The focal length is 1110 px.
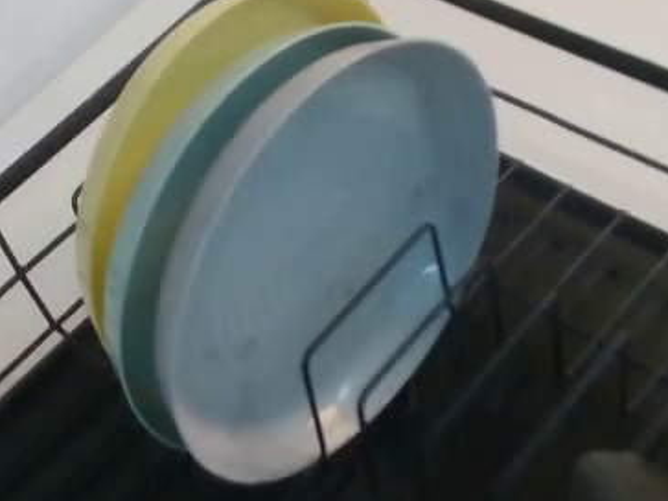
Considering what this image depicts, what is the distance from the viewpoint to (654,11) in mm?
621

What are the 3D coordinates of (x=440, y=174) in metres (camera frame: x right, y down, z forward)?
(0.042, -0.030, 0.453)

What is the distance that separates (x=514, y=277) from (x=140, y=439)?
0.608 feet

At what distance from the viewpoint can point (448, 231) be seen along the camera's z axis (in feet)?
1.542

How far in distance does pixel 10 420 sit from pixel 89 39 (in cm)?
28.2

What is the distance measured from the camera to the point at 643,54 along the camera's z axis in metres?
0.606

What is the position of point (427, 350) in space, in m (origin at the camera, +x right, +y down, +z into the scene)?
(0.040, 0.043, 0.485)

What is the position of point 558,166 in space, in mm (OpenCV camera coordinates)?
(110, -41, 571)

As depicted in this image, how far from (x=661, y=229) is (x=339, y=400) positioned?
17.6 cm

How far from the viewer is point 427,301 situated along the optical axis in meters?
0.481

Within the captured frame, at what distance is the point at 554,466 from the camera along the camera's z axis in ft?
1.489

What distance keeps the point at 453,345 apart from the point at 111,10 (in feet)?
1.142

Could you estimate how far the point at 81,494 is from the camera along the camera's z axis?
0.486 m

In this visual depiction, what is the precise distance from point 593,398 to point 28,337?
10.75 inches

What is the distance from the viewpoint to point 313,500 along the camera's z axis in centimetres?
46.4

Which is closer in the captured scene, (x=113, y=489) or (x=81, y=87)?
(x=113, y=489)

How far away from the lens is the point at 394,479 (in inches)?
18.27

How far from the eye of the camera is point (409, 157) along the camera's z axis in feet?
1.449

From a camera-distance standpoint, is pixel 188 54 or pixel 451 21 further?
pixel 451 21

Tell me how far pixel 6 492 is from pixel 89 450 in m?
0.043

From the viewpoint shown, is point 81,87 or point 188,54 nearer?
point 188,54
